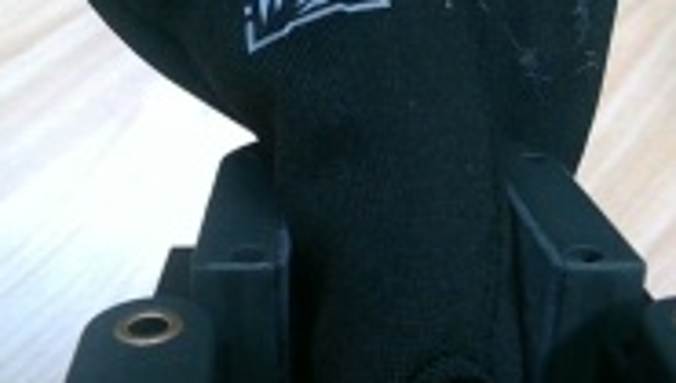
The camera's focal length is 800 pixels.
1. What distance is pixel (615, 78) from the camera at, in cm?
around 37.3 centimeters
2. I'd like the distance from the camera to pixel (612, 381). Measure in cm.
around 8.2 centimeters
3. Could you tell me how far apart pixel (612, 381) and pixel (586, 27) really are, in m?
around 0.066 meters
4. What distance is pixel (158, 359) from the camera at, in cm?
around 7.1 centimeters
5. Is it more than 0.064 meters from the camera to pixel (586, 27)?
yes
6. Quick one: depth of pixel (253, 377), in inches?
around 3.3 inches
